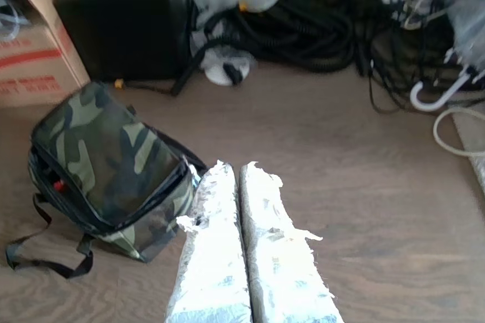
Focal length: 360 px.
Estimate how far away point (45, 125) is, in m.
0.714
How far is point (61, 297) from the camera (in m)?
0.726
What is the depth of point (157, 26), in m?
0.804
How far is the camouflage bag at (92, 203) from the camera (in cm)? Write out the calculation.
Actual span ≈ 31.9 cm
Opposite edges: (28, 155), (158, 252)
Apparent span = sqrt((158 - 28)^2 + (252 - 155)^2) = 162 px
Depth = focal length * actual span / apparent span = 360 * 31.9 / 162 = 70.9 cm
